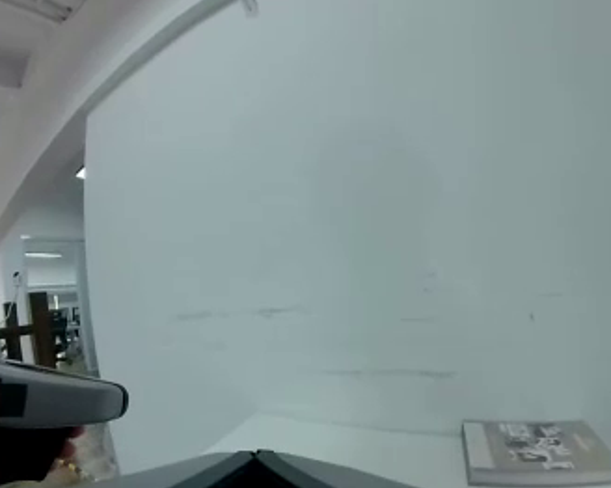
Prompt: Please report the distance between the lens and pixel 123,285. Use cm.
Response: 93.9

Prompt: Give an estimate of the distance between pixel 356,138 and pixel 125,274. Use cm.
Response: 90.5

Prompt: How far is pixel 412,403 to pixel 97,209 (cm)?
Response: 136.0

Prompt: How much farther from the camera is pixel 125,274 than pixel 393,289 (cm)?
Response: 36.5

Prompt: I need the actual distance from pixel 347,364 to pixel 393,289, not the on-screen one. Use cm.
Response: 19.2

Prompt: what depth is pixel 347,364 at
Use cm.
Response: 58.5

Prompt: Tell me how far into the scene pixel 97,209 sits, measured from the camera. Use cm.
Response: 106.6

